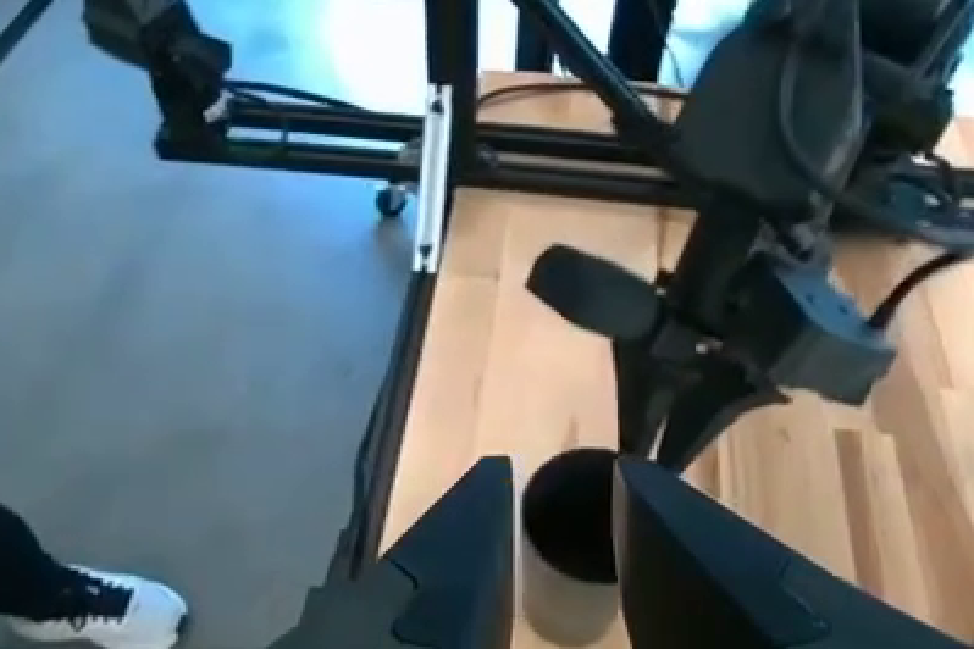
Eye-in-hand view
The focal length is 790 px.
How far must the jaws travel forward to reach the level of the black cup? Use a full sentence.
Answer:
To be level with the black cup, the gripper must still advance 29.5 cm.
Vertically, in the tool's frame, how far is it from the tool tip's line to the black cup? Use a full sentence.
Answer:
From the hand camera's perspective, the black cup is offset from the gripper centerline by 18.8 cm down.
